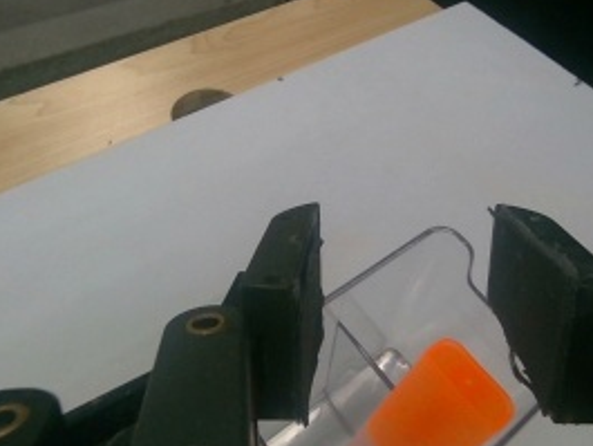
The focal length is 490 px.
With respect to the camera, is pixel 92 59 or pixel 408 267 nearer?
pixel 408 267

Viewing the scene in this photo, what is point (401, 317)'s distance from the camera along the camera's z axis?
0.17 metres

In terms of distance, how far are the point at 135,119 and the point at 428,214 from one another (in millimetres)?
210

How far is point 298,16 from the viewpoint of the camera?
1.399 ft

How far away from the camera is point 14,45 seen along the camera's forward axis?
1.44 m

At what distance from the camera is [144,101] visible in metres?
0.36

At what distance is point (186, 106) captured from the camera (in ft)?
1.18

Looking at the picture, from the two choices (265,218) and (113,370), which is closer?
(113,370)

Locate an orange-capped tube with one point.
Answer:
(433, 415)

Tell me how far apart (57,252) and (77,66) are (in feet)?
4.47

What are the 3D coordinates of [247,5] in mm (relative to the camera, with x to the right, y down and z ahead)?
(-156, -714, 1651)

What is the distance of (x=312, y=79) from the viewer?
350 millimetres

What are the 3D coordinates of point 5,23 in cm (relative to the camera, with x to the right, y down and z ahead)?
(-77.5, -53.6, 142.8)

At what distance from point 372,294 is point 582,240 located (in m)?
0.19

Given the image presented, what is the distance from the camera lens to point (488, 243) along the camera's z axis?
0.27 meters

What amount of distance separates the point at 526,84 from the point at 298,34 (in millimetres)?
188

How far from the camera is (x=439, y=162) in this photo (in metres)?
0.31

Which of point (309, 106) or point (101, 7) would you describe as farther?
point (101, 7)

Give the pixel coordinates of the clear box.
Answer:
(410,272)
